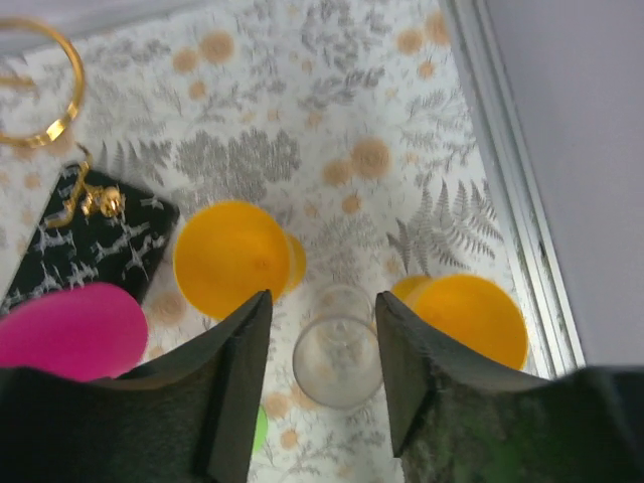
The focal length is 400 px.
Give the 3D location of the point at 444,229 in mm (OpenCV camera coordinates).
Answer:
(130, -18, 431)

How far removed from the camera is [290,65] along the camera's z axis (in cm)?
44.8

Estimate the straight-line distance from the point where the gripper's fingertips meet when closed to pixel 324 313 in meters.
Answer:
0.29

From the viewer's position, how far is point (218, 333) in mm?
100

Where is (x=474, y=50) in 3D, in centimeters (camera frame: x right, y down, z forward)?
(16.9, -22.2, 44.3)

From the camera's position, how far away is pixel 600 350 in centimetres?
39.8

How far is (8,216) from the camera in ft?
1.49

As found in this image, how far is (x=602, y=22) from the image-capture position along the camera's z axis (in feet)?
1.02

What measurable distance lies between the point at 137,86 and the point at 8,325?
319mm

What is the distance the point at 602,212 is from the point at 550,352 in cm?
15.7

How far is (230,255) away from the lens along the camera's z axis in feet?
0.94

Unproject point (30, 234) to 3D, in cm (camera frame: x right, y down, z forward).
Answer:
(-34.2, -1.3, 45.1)

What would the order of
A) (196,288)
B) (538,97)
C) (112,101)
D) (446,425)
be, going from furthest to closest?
1. (112,101)
2. (538,97)
3. (196,288)
4. (446,425)

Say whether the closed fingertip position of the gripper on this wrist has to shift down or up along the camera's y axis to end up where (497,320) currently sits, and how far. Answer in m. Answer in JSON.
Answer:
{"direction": "down", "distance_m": 0.033}

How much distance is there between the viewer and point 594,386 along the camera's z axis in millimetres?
33

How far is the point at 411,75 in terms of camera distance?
0.44 metres

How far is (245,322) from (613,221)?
0.37 meters

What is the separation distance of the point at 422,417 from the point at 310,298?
36.2 cm

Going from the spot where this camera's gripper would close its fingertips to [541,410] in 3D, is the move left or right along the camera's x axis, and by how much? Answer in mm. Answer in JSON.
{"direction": "right", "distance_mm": 22}

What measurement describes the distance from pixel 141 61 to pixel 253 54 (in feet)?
0.43

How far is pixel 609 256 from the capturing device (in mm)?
361

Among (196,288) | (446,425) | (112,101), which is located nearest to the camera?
(446,425)

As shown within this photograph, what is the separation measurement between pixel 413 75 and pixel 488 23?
0.11 m

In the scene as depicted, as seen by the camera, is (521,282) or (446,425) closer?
(446,425)

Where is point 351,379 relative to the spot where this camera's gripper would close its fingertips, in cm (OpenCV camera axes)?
(1.5, 5.7, 7.2)

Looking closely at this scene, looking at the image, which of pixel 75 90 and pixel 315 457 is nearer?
pixel 315 457
